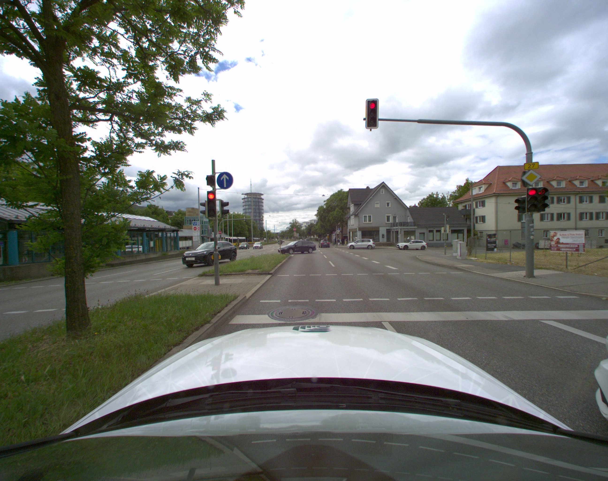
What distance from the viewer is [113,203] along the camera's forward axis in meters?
3.34

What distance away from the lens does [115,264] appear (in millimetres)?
17225

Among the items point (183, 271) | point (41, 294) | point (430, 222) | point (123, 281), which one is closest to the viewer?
point (41, 294)

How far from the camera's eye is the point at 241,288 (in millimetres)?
7210

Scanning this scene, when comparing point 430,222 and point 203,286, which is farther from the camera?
point 430,222

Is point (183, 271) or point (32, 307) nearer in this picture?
point (32, 307)

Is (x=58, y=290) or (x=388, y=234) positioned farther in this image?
(x=388, y=234)

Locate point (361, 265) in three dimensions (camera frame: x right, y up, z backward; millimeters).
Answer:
(3095, -1505, -13256)

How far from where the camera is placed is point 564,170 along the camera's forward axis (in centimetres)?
4277

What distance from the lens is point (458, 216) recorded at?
40955 millimetres

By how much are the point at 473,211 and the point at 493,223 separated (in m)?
4.79

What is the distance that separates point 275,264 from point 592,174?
6313 centimetres

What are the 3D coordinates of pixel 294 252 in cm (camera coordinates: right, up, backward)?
(-150, -141, -2494)

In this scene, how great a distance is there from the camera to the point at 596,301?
547 centimetres

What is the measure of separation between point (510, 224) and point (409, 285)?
4526 cm

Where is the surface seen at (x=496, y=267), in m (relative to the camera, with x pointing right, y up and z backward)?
(8.76, -1.29, -10.61)

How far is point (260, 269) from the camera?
10.8m

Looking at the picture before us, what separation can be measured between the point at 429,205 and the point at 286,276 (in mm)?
50158

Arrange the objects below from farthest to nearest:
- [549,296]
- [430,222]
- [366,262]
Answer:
[430,222], [366,262], [549,296]

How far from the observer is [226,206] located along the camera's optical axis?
786 centimetres

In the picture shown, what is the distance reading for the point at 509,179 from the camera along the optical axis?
40392 millimetres

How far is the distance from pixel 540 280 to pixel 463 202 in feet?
156

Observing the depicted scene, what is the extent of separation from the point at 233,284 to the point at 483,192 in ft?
165
